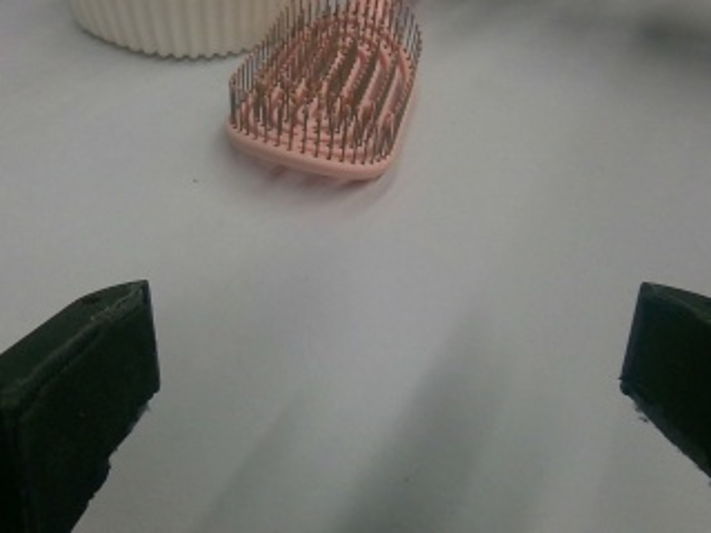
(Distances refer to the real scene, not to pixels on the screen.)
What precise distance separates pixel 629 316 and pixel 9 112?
0.261 meters

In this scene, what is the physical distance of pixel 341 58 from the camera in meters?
0.232

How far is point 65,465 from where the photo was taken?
6.4 cm

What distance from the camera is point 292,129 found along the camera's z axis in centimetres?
18.9

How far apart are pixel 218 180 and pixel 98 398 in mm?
132

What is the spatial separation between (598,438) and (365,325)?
80 mm

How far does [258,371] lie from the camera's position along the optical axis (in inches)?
5.74

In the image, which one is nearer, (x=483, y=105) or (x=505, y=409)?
(x=505, y=409)

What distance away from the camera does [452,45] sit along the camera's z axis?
285 millimetres

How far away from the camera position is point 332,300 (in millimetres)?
165

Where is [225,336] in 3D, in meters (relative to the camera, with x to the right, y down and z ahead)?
(-0.041, 0.022, 0.151)

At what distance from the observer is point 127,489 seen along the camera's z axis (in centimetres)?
12.2

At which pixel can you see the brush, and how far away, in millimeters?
(327,94), 214 millimeters

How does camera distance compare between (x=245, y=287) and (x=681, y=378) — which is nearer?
(x=681, y=378)

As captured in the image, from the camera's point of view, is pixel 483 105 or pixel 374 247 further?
pixel 483 105

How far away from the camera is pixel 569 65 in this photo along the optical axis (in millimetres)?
291

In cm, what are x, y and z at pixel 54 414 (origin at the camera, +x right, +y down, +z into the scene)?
(-3.9, 1.9, 6.1)

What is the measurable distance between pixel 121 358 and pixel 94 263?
0.323ft
